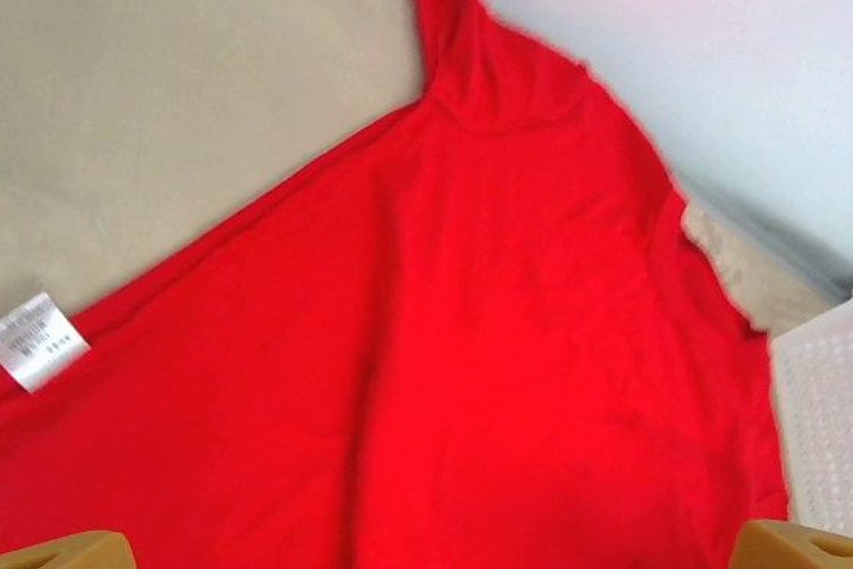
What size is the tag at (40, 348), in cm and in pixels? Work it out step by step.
Physical size ≈ 3.2 cm
Edges: (11, 313), (58, 371)
Size in the image = sqrt((58 - 11)^2 + (371 - 313)^2) = 75 px
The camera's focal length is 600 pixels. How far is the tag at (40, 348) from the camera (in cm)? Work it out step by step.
Depth = focal length * physical size / size in the image = 600 * 3.2 / 75 = 25.6 cm
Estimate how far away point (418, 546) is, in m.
0.338
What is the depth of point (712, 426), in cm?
52.7
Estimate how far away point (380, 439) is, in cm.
34.0
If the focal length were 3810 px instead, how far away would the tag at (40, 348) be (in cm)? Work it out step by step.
Depth = focal length * physical size / size in the image = 3810 * 3.2 / 75 = 162.6 cm
